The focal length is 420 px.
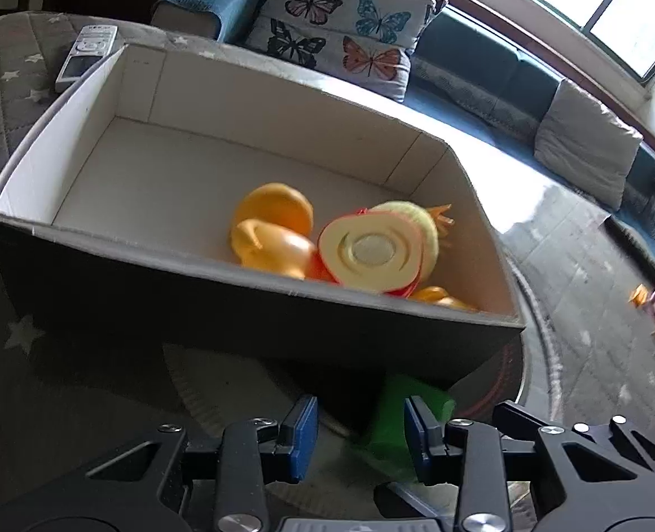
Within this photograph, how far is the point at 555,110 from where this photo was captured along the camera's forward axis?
161.6cm

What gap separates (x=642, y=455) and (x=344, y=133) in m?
0.290

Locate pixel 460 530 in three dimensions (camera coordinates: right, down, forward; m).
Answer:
(0.021, 0.043, 0.056)

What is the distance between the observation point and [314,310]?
6.88 inches

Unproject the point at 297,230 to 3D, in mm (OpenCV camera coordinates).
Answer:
(-16, -20, 230)

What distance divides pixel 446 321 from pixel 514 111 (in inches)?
71.13

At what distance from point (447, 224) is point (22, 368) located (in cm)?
26.3

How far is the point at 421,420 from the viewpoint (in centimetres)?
11.5

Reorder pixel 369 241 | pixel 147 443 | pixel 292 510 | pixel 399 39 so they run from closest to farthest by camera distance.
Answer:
pixel 147 443 → pixel 292 510 → pixel 369 241 → pixel 399 39

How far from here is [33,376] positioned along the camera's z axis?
15.7 centimetres

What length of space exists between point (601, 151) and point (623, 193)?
0.346m

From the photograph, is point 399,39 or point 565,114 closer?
point 399,39

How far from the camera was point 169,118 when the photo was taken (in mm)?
290

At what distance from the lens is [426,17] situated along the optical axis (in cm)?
133.2

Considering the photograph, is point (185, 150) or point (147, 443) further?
point (185, 150)

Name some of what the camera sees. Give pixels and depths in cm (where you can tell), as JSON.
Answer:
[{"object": "yellow plush", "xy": [416, 217]}, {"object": "green packet", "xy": [399, 414]}, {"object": "cardboard box", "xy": [224, 302], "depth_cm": 16.8}, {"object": "remote", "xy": [86, 56], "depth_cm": 32.2}, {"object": "orange toy duck", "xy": [272, 228], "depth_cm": 21.1}, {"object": "butterfly cushion", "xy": [343, 31], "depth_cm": 130.1}]

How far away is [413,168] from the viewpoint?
0.339 meters

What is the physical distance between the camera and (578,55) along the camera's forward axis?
77.48 inches
